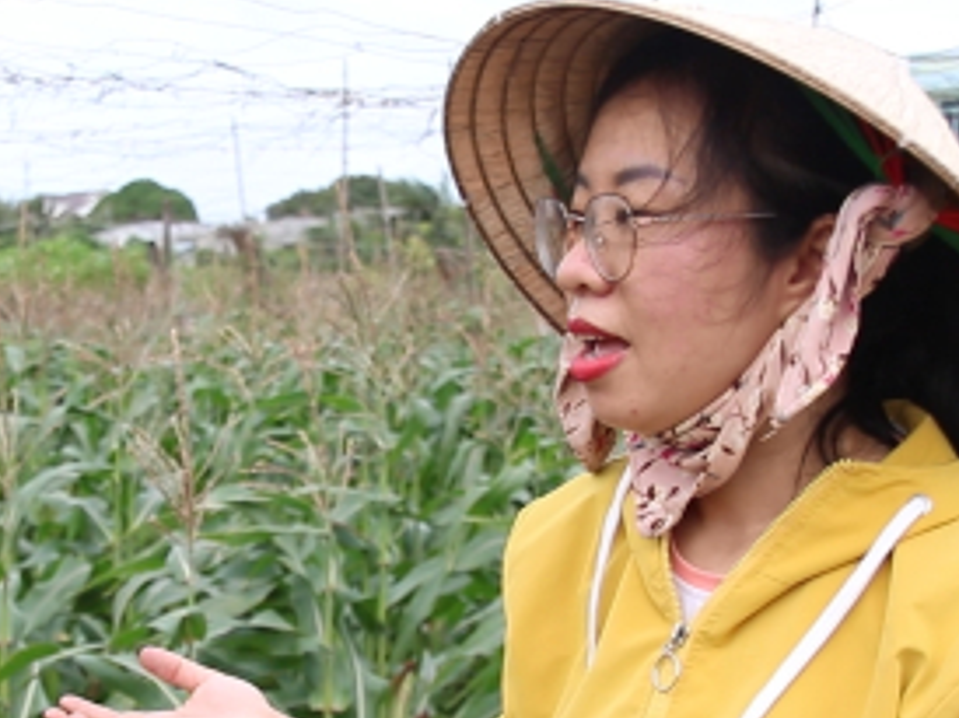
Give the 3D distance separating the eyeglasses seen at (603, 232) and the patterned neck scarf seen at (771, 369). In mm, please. 123
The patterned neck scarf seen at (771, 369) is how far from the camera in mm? 1029
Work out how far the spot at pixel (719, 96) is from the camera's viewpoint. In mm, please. 1068
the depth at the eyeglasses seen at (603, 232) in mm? 1064
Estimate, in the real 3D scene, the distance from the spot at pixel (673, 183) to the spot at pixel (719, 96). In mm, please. 64
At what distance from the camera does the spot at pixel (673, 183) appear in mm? 1051
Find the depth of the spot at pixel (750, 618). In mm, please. 1046
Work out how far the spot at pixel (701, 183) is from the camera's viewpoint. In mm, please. 1048
